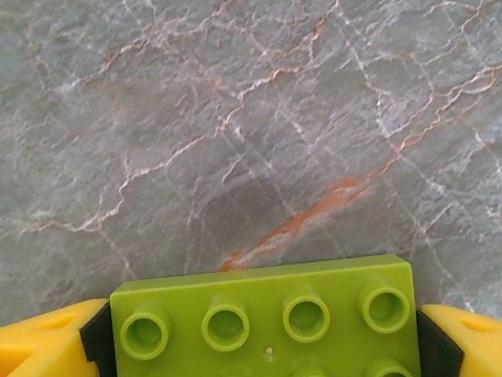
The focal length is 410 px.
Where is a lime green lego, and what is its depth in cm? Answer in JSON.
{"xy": [311, 340], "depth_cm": 8.0}
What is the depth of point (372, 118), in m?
0.098
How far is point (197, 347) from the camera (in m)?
0.083
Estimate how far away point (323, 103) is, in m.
0.097
